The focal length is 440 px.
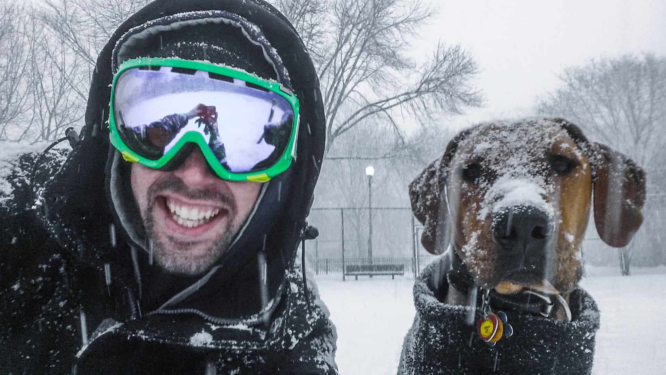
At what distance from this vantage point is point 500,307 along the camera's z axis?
7.55ft

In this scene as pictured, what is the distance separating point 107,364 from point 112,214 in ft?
2.15

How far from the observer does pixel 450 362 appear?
218cm

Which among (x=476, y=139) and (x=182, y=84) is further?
(x=476, y=139)

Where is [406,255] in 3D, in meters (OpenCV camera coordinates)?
(5.82, 5.41, 34.56)

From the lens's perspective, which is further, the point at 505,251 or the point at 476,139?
the point at 476,139

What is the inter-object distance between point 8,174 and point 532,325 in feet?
8.40

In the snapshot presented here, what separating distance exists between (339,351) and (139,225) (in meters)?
3.61

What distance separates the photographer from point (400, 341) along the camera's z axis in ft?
17.8

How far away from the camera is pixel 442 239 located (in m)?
2.62

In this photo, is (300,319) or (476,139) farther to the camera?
(476,139)

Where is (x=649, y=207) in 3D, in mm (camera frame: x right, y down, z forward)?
(11140, 690, 15336)

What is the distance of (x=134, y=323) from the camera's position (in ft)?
5.93

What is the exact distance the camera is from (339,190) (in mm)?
30875

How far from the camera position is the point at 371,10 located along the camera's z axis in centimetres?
1379

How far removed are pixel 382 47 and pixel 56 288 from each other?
13155mm

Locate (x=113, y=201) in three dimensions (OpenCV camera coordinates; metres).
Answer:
(-1.00, 0.07, 2.00)

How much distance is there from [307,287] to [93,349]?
101cm

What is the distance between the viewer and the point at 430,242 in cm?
264

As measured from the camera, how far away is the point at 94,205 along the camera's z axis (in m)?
2.06

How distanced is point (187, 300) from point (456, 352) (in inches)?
52.2
